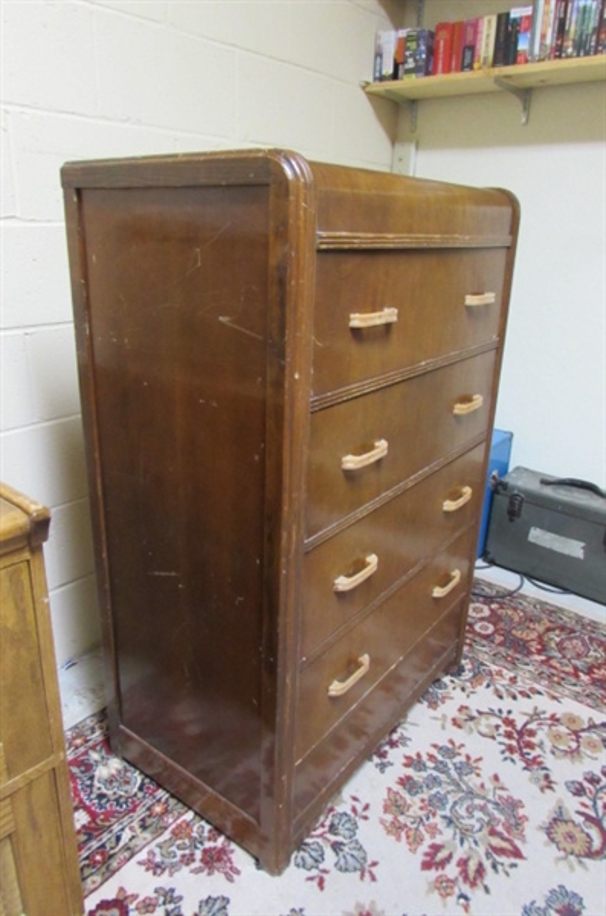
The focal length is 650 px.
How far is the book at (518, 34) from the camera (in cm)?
183.0
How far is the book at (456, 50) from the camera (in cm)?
197.3
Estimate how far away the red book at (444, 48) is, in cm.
200.2
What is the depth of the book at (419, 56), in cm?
202.1
